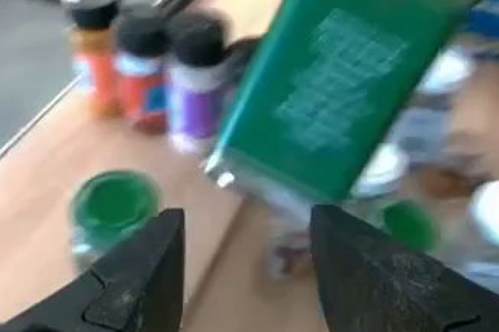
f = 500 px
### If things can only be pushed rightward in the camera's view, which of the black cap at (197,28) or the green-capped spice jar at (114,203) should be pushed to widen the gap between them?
the black cap

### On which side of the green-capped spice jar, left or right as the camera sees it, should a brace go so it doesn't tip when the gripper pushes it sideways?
left

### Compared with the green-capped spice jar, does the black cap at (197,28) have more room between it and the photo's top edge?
no

